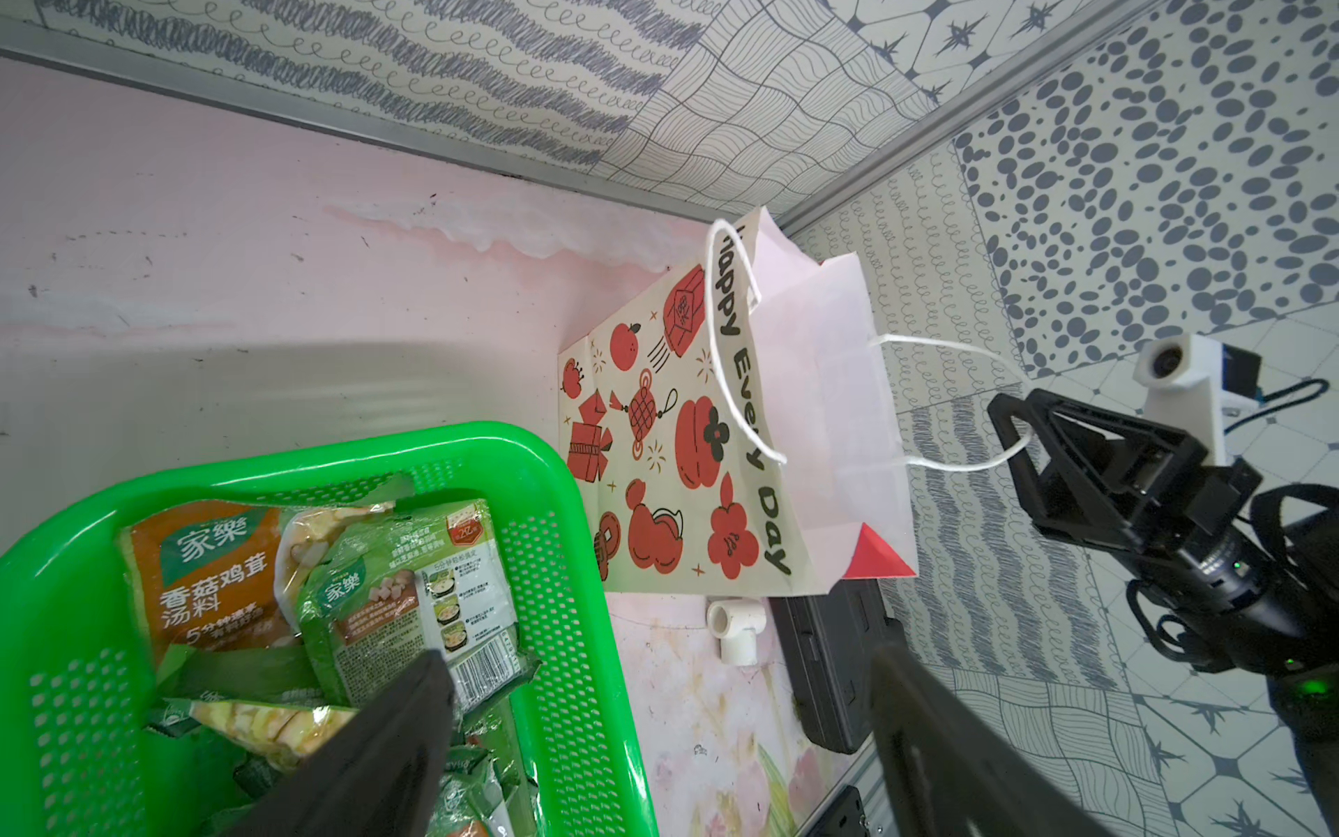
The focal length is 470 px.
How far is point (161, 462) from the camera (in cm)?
27.8
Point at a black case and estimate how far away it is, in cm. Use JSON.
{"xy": [834, 629], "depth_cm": 53.5}
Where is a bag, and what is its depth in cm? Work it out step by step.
Position in the image: (727, 361)
Opposite edges: (695, 261), (761, 595)
Apparent size = sqrt((761 - 695)^2 + (595 - 261)^2) = 340 px
Actual size ≈ 19.9 cm
Depth = focal length * actual size / apparent size = 470 * 19.9 / 340 = 27.5 cm
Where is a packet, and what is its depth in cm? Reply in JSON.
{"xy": [406, 591], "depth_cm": 31.1}
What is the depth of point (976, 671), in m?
0.66
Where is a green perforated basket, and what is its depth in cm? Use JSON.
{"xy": [164, 780], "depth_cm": 24.6}
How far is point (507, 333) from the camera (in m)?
0.44
